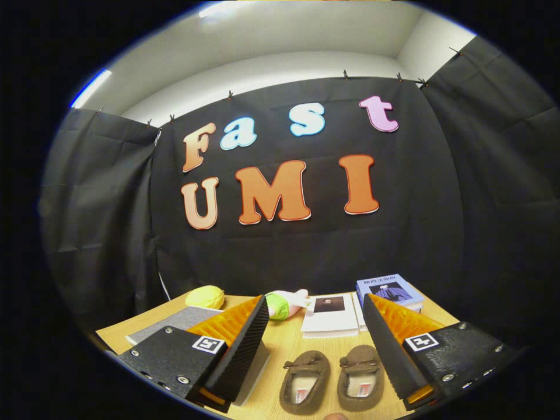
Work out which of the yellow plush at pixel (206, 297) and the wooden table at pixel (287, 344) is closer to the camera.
wooden table

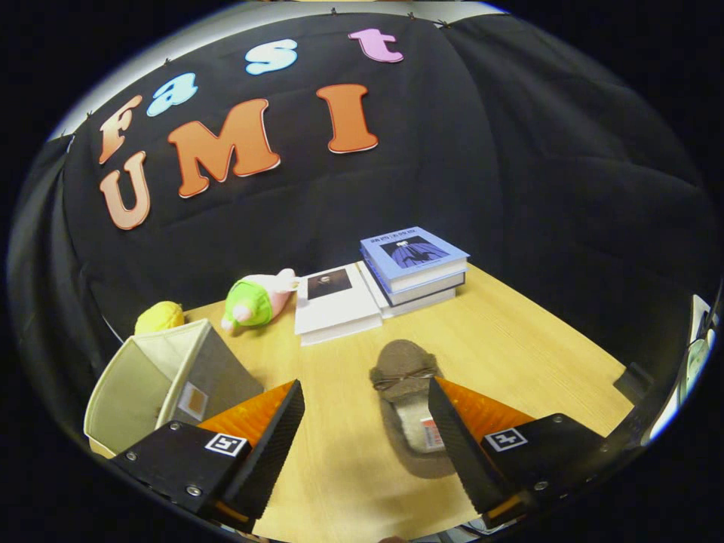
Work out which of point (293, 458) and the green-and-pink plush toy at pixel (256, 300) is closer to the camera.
point (293, 458)

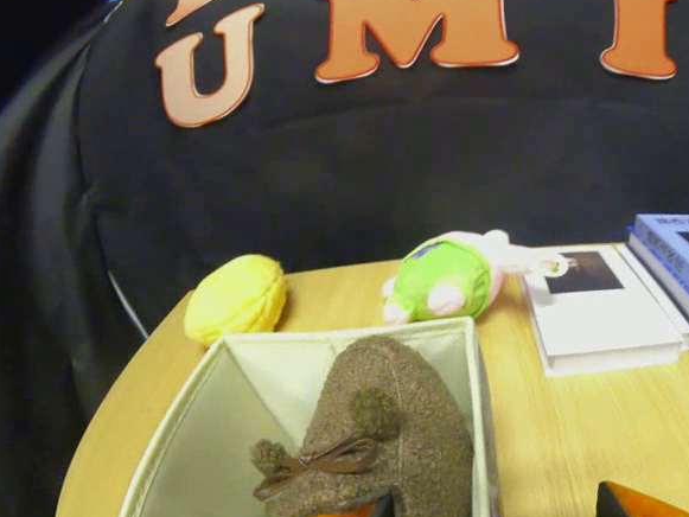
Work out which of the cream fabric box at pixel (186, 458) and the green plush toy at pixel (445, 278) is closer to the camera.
cream fabric box

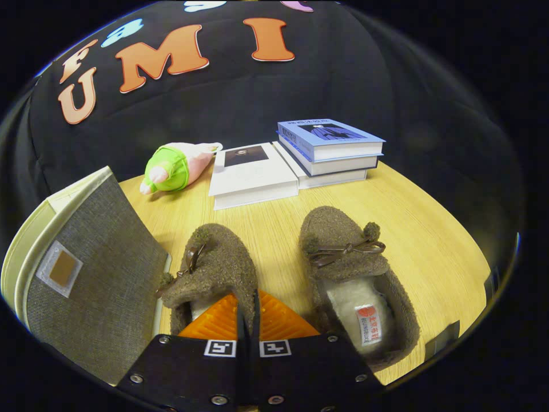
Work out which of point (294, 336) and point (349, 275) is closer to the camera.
point (294, 336)

